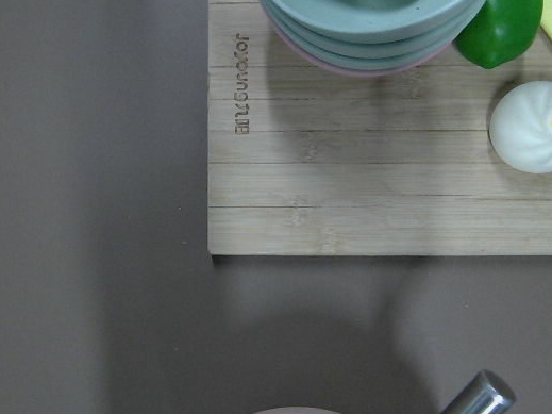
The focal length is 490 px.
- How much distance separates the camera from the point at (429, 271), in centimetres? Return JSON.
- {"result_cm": 35.1}
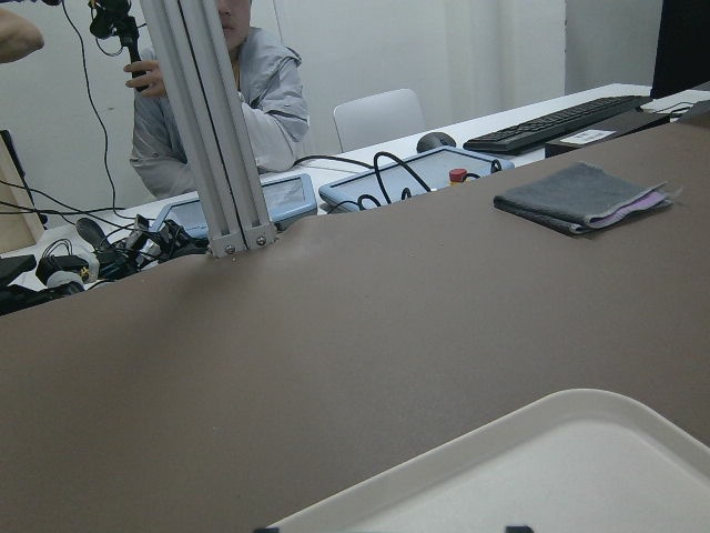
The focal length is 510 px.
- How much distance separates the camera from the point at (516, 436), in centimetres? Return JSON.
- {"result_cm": 25.7}
